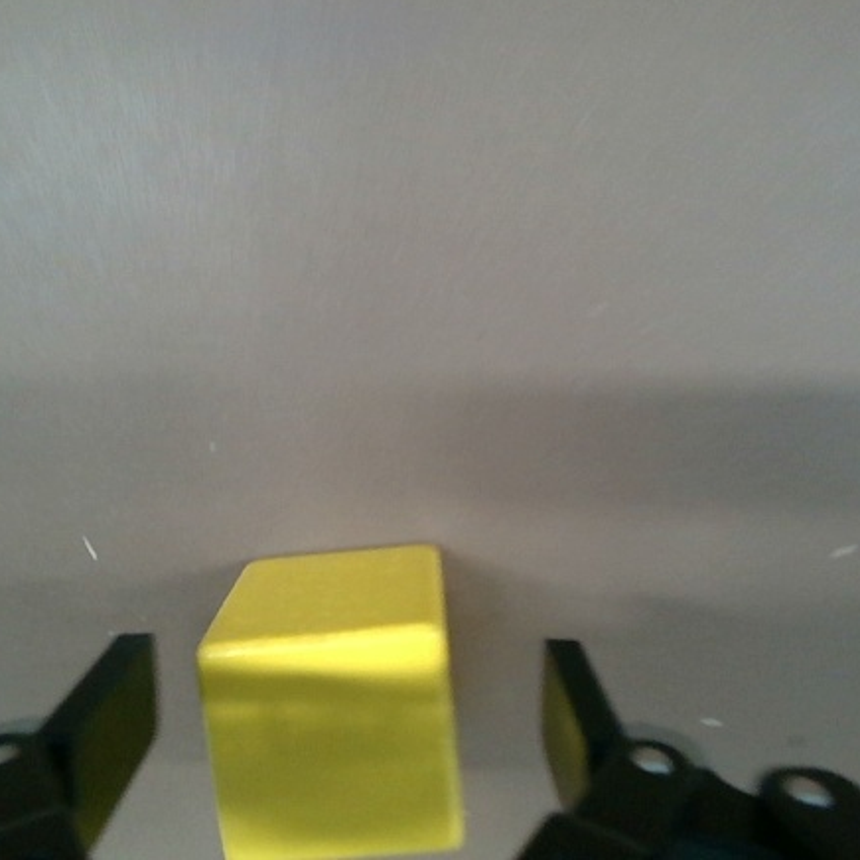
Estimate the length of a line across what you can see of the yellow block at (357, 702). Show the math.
Real size ≈ 4.6 cm
Opposite edges: (206, 715), (449, 695)
Apparent size = √((449 - 206)² + (715 - 695)²) = 244 px
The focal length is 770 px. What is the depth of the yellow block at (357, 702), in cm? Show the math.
Distance = focal length · real size / apparent size = 770 · 4.6 / 244 = 14.5 cm
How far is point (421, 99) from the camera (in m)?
0.178
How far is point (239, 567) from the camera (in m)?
0.195
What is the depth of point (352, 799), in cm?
14.5
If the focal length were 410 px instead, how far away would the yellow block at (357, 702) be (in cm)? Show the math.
Distance = focal length · real size / apparent size = 410 · 4.6 / 244 = 7.7 cm
